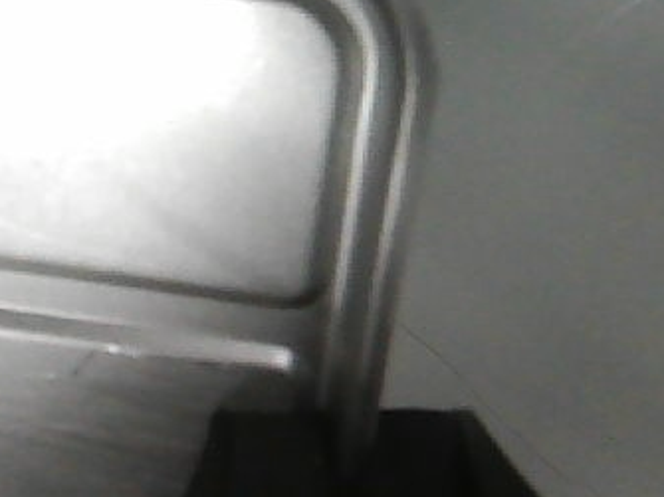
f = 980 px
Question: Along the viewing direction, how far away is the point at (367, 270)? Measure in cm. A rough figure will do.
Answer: Roughly 11 cm from the viewpoint.

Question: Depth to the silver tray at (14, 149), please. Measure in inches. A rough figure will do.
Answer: I'd say 4 in.

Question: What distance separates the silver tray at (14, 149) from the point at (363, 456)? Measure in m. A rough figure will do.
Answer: Close to 0.05 m.

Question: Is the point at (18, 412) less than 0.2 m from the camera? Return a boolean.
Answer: True

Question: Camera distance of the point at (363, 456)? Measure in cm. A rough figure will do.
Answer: Estimated at 11 cm.

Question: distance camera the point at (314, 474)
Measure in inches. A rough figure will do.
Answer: It's roughly 4 in from the lens.

